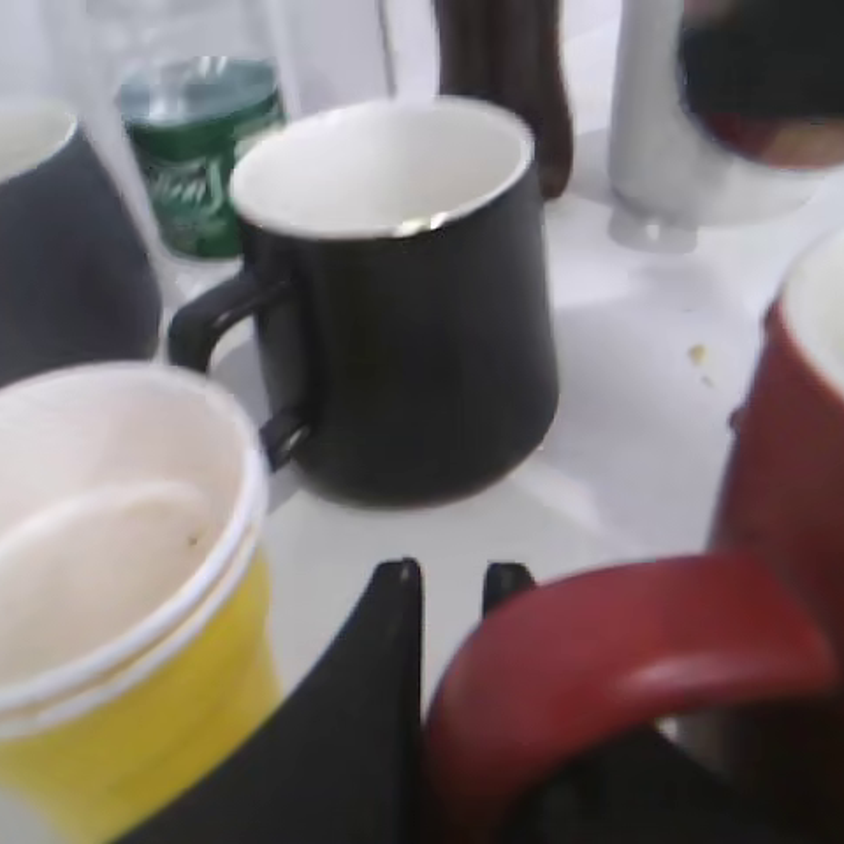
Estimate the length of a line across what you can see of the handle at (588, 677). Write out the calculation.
Physical size ≈ 3.4 cm
Endpoints: (427, 747), (791, 591)
Size in the image = √((791 − 427)² + (747 − 591)²) = 396 px
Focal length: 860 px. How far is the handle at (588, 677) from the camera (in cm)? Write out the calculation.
Distance = focal length × physical size / size in the image = 860 × 3.4 / 396 = 7.4 cm
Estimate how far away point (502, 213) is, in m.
0.20
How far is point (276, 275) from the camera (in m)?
0.20
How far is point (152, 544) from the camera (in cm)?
17.7
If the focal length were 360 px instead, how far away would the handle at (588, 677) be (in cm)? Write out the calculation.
Distance = focal length × physical size / size in the image = 360 × 3.4 / 396 = 3.1 cm
